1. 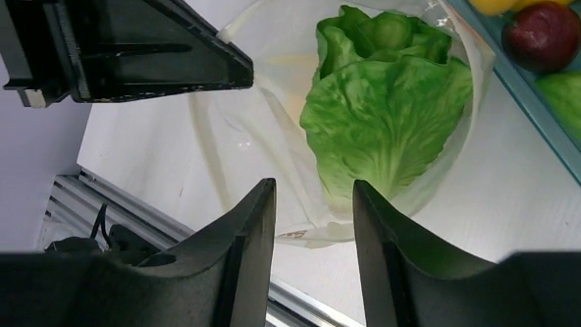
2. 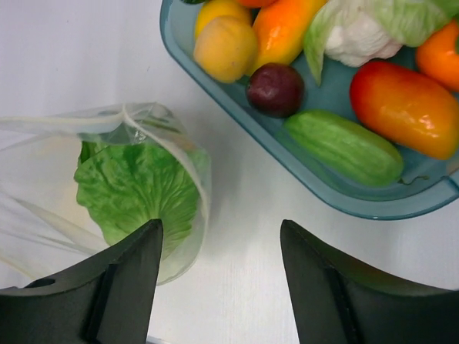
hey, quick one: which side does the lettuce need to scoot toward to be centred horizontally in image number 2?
right
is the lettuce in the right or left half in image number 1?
right
